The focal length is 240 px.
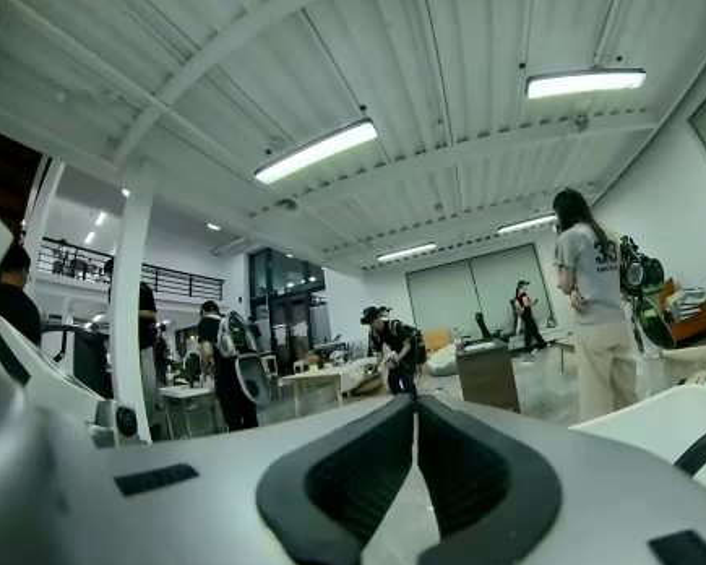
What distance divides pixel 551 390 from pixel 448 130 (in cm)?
317.5

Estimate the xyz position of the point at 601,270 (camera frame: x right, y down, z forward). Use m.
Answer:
(1.071, -0.045, 0.726)

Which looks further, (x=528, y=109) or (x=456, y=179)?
(x=456, y=179)

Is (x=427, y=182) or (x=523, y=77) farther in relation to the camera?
(x=427, y=182)

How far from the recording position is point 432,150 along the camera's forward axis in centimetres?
241.9

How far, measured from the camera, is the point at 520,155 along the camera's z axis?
8.035ft

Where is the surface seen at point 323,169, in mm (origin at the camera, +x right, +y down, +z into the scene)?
(-372, -1280, 2709)

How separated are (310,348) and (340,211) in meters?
2.869

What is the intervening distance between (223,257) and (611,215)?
840.5 cm

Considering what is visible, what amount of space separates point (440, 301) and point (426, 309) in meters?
0.333

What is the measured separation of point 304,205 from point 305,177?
377mm

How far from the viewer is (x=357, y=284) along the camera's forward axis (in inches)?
201.26

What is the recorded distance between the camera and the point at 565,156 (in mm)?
2357

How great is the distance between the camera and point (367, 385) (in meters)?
4.516

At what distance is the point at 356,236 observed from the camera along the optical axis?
461.3 centimetres

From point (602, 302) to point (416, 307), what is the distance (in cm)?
401.9

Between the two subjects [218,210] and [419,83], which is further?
[218,210]

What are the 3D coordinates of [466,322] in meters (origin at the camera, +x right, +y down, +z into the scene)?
(2.133, 0.787, 4.296)

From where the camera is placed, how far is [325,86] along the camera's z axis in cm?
167.0

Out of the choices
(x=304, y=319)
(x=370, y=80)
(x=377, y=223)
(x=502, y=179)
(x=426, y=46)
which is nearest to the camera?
(x=426, y=46)

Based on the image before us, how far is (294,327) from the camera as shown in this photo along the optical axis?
525.9 cm

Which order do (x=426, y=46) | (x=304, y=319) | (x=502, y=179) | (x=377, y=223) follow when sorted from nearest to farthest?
(x=426, y=46)
(x=502, y=179)
(x=377, y=223)
(x=304, y=319)

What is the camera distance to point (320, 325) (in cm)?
508.7
